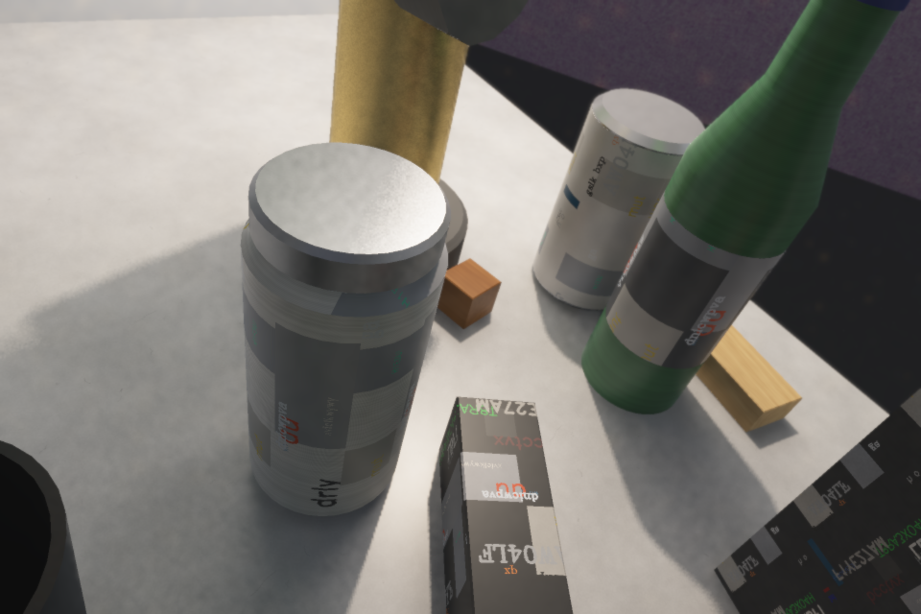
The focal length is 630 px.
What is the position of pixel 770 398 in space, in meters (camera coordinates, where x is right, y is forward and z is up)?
(0.173, 0.350, -0.051)

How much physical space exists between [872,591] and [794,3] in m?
2.844

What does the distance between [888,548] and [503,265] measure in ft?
0.855

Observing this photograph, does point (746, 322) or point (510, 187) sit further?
point (510, 187)

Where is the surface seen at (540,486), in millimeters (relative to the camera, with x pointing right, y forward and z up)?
(32, 250, -72)

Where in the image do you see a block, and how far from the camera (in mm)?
(468, 293), 352 mm

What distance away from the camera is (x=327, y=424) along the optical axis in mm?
218

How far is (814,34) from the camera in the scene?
227mm

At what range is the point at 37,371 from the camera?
11.42 inches

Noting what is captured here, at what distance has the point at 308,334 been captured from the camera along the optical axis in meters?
0.187

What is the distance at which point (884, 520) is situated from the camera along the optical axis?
21.1 centimetres

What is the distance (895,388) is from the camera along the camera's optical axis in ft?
5.869

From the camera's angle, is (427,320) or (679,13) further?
(679,13)

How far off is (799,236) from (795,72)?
2.350m

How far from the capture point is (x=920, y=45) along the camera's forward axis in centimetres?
241.5

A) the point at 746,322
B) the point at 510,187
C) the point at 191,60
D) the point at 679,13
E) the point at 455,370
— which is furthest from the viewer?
the point at 679,13

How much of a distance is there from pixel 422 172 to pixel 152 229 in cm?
23.8

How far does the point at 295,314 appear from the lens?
0.183 m
